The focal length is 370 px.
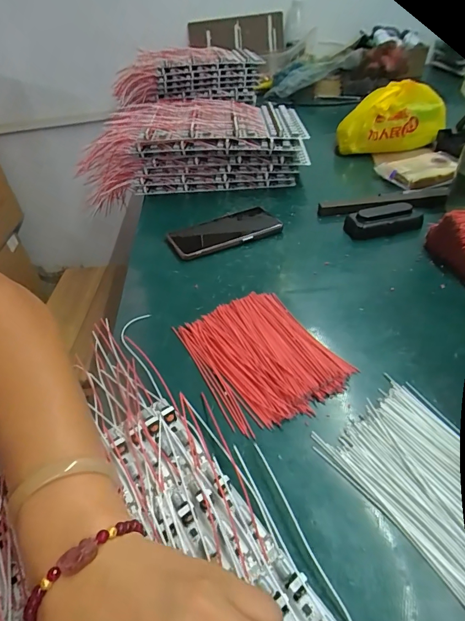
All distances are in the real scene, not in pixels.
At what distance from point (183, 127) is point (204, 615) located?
2.250ft

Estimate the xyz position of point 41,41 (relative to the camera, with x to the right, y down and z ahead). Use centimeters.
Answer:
(-54.4, -76.4, 106.0)

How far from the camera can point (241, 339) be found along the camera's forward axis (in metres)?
0.380

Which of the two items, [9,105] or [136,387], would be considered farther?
[9,105]

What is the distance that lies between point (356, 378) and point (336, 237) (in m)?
0.256

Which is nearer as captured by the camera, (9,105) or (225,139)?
(225,139)

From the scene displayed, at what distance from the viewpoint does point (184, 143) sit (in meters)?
0.639

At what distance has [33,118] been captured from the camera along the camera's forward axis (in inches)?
49.78

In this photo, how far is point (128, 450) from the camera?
0.297m

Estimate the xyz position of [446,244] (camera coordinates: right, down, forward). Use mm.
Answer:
(264, -81, 460)

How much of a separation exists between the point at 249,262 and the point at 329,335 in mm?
164

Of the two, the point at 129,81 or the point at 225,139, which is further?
the point at 129,81

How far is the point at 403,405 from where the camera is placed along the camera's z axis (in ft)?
1.031

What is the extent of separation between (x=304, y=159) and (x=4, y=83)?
1.121 m

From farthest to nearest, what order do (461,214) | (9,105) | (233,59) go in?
(9,105), (233,59), (461,214)

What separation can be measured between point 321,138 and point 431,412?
64.5 centimetres

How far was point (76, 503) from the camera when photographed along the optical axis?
202 millimetres

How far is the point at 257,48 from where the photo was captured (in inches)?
51.15

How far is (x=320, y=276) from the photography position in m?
0.476

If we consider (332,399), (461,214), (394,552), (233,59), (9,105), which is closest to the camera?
(394,552)

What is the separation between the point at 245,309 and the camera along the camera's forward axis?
1.368 ft

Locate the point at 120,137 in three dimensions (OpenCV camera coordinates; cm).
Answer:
(-20.1, -31.0, 66.9)

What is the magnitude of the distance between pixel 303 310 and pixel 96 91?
3.524 feet
